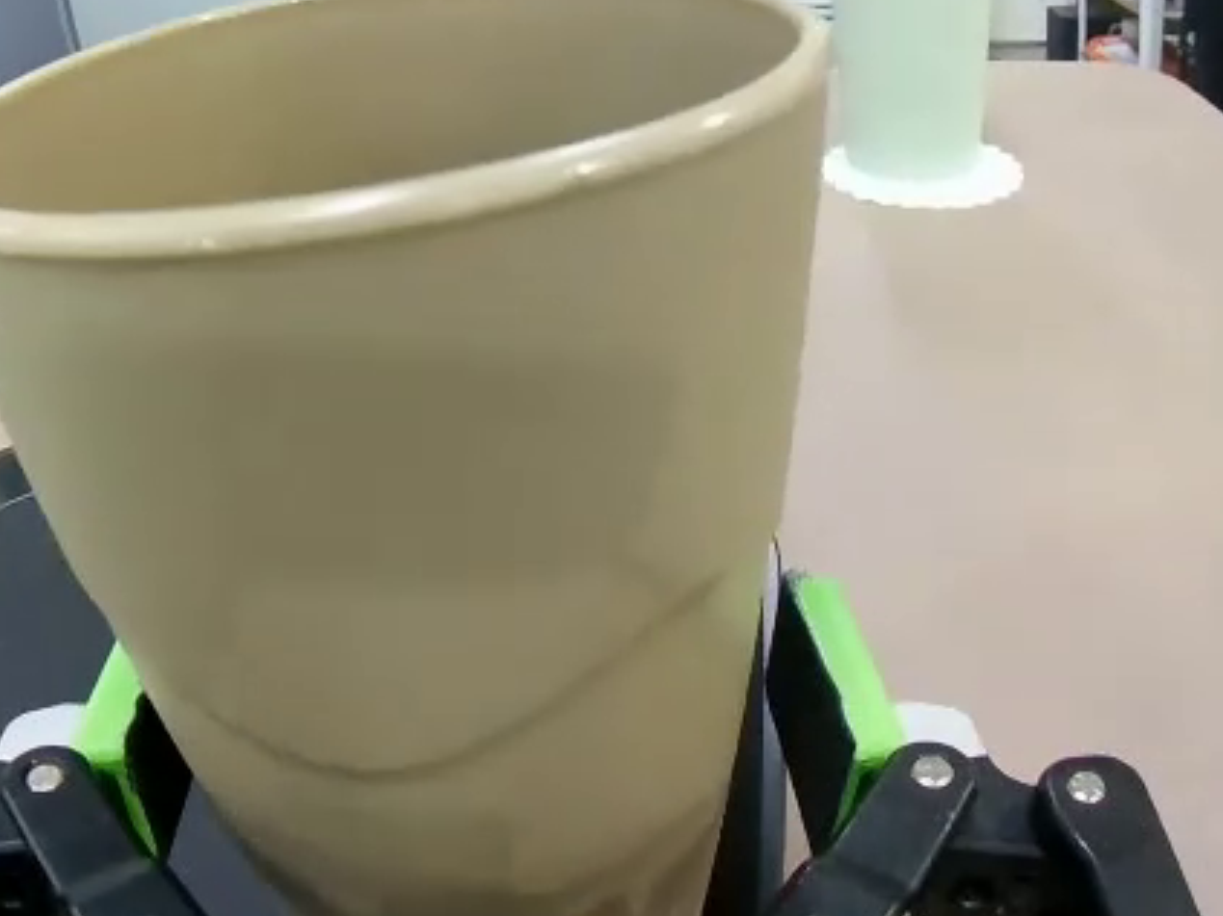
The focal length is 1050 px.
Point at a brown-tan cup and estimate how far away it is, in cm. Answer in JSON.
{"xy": [383, 299], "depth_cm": 6.0}
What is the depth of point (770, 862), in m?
0.171
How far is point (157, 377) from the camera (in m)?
0.064
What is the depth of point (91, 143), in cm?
10.7
